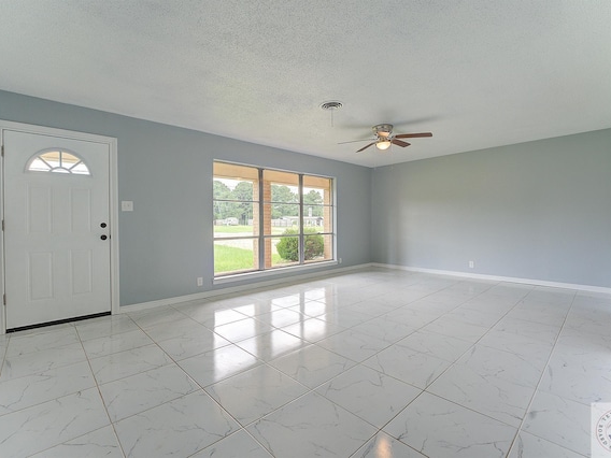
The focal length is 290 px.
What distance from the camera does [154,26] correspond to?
2.12 m

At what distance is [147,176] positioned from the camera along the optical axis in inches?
157

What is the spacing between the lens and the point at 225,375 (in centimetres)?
222

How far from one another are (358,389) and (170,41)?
296cm

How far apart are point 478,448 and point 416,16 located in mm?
2635

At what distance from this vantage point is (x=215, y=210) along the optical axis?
15.7ft

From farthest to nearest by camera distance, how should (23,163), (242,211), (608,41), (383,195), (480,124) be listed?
(383,195) → (242,211) → (480,124) → (23,163) → (608,41)

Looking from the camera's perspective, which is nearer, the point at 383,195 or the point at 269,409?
the point at 269,409

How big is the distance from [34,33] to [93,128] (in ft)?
4.94

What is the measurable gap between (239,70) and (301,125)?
159cm

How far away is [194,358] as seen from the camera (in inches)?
98.4

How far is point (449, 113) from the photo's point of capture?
3775 millimetres

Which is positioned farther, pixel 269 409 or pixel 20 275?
pixel 20 275

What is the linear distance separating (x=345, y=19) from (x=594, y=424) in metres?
2.93

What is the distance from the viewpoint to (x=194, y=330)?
10.3 ft

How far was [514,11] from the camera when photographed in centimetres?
195

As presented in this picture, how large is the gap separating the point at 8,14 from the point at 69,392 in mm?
2635

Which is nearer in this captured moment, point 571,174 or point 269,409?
point 269,409

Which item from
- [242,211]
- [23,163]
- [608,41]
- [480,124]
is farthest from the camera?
[242,211]

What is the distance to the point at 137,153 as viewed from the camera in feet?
12.9

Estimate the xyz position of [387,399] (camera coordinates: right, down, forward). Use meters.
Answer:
(0.54, 1.11, 1.89)

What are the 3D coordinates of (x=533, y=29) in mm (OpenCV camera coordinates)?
(1685, -1477, 2134)

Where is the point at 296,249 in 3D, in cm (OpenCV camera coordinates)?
(-19, 44, 609)
